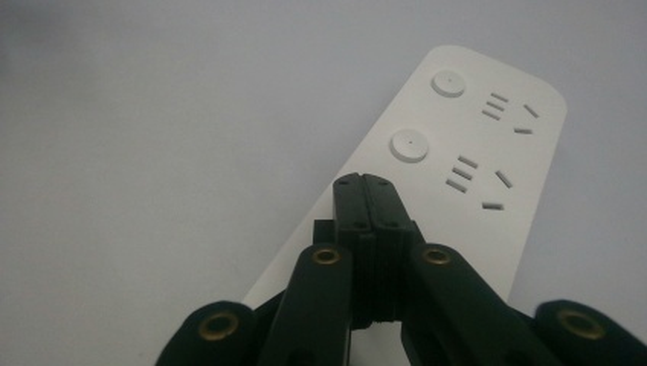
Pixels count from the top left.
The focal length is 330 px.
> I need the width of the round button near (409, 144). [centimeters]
1.5 centimeters
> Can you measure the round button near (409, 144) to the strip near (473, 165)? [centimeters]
2.6 centimeters
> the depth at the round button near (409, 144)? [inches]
5.0 inches
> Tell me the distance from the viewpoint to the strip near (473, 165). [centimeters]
12.8 centimeters
